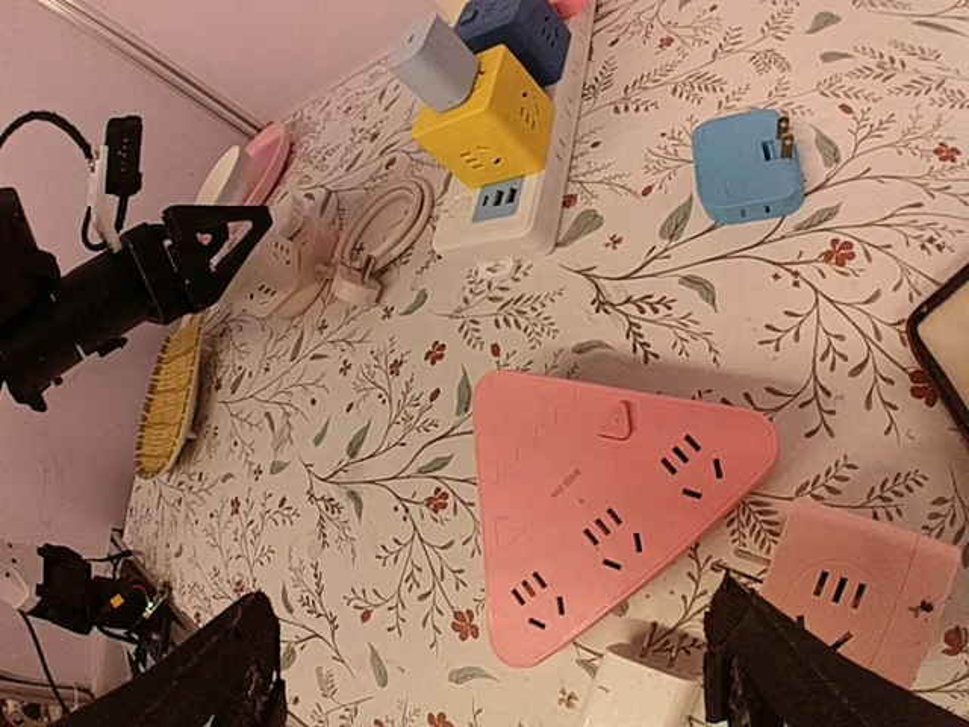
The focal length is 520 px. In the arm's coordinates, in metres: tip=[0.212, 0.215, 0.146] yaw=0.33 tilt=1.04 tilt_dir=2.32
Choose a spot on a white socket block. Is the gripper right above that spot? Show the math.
White socket block: pixel (432, 61)
Going straight down, the gripper lands at: (680, 598)
Gap right in the picture ≈ -0.041 m
Gap up in the picture ≈ 0.250 m
Picture right, in the arm's axes = (cos(yaw), sin(yaw)) = (cos(0.33), sin(0.33)) = (0.946, 0.324)
Picture up, in the arm's axes = (-sin(yaw), cos(yaw)) = (-0.324, 0.946)
Move = gap right × picture right + gap up × picture up = -0.041 × (0.946, 0.324) + 0.250 × (-0.324, 0.946) = (-0.120, 0.223) m
Goal = tip + move = (0.212, 0.215) + (-0.120, 0.223) = (0.092, 0.438) m
Distance to move = √((-0.120)² + 0.223²) = 0.253 m
Lined up (within 0.02 m)? 0.253 ≥ 0.02, so no
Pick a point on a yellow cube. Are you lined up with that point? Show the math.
Yellow cube: pixel (492, 140)
Going straight down, the gripper lands at: (680, 598)
Gap right in the picture ≈ -0.042 m
Gap up in the picture ≈ 0.238 m
Picture right, in the arm's axes = (cos(yaw), sin(yaw)) = (cos(0.33), sin(0.33)) = (0.946, 0.324)
Picture up, in the arm's axes = (-sin(yaw), cos(yaw)) = (-0.324, 0.946)
Move = gap right × picture right + gap up × picture up = -0.042 × (0.946, 0.324) + 0.238 × (-0.324, 0.946) = (-0.117, 0.212) m
Goal = tip + move = (0.212, 0.215) + (-0.117, 0.212) = (0.095, 0.427) m
Distance to move = √((-0.117)² + 0.212²) = 0.242 m
Lined up (within 0.02 m)? 0.242 ≥ 0.02, so no
